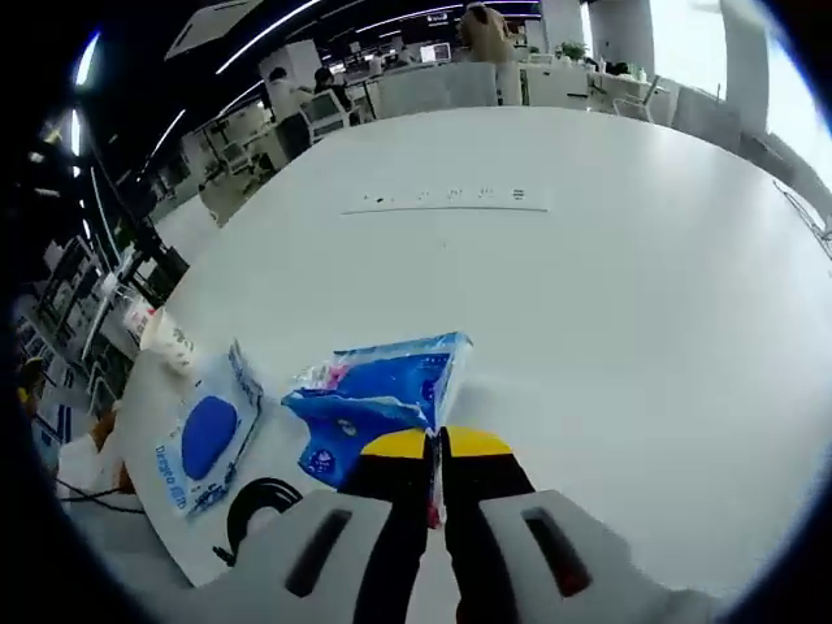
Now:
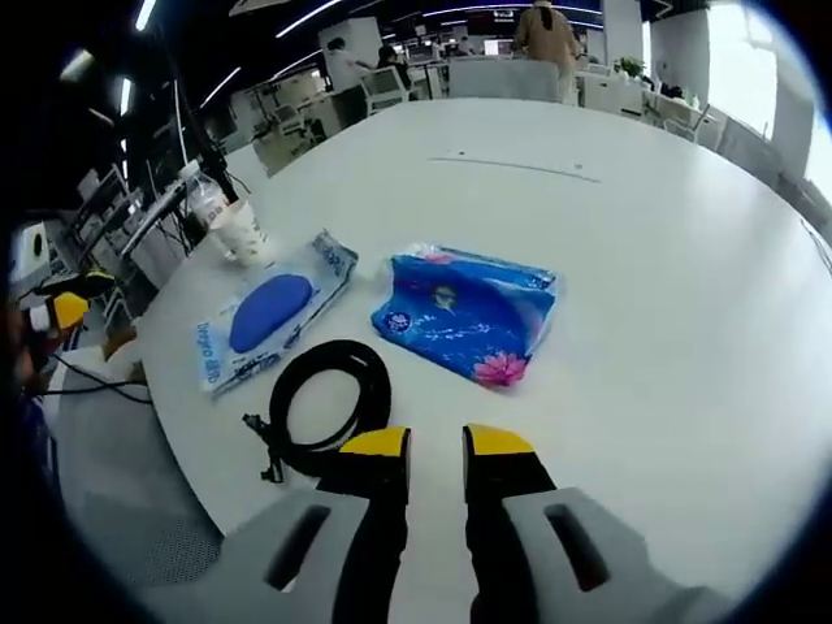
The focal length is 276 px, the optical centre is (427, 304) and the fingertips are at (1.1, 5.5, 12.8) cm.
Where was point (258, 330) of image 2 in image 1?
[203, 459]
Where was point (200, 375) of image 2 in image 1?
[171, 501]
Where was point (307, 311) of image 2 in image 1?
[236, 442]
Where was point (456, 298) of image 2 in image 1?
[355, 426]
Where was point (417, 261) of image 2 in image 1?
[311, 397]
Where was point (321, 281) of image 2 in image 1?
[241, 408]
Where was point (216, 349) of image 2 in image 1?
[176, 475]
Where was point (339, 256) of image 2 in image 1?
[248, 385]
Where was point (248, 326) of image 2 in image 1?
[195, 454]
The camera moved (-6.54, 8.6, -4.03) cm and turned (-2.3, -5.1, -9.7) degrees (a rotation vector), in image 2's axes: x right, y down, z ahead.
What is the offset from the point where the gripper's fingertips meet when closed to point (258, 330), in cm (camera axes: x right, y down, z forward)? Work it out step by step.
In image 1: (203, 459)
Lens distortion: too large to triangulate
Estimated depth: about 24.1 cm
Right of the camera: about -17.3 cm
Down from the camera: about 2.7 cm
From the fingertips = (right, down, depth) - fingertips = (-17.3, 2.7, 24.1) - (1.1, 5.5, 12.8) = (-18.4, -2.8, 11.3) cm
Is that point where the fingertips would close? no
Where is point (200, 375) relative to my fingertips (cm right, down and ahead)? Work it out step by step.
In image 1: (171, 501)
Lens distortion: too large to triangulate
Estimated depth: about 20.5 cm
Right of the camera: about -23.5 cm
Down from the camera: about 7.3 cm
From the fingertips = (right, down, depth) - fingertips = (-23.5, 7.3, 20.5) - (1.1, 5.5, 12.8) = (-24.6, 1.8, 7.7) cm
Is that point where the fingertips would close? no
